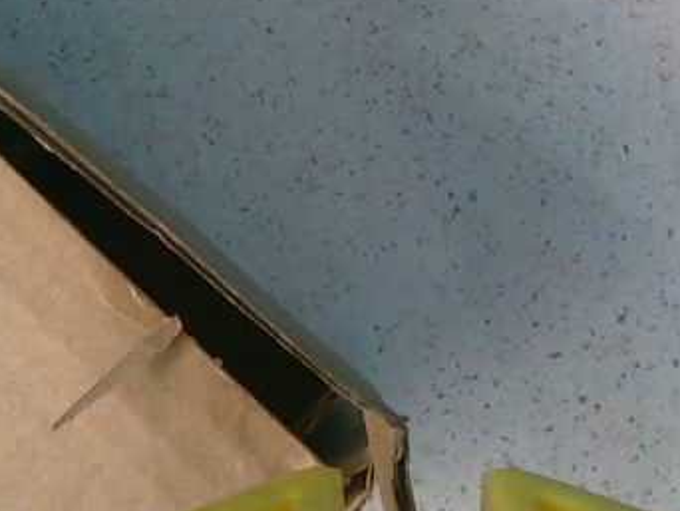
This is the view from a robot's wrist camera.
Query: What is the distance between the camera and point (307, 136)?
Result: 32.0 cm.
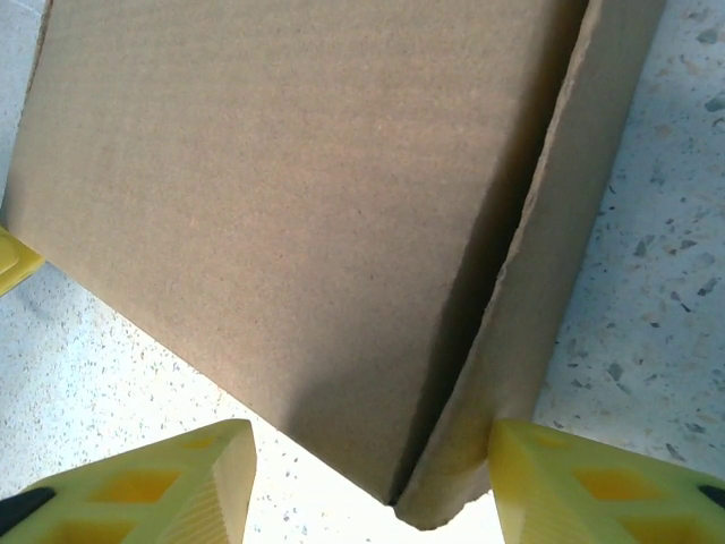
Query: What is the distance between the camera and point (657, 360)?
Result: 10.5 cm.
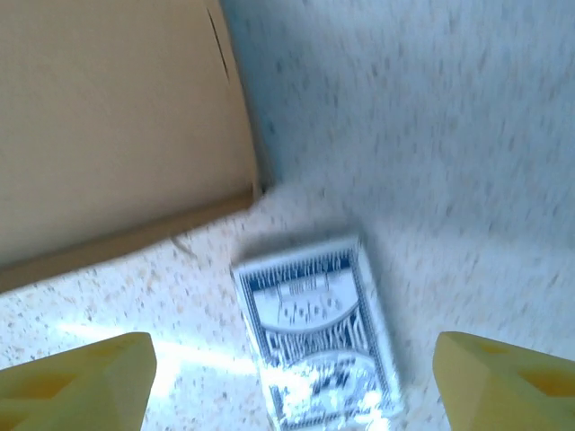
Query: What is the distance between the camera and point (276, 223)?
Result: 18.1 cm.
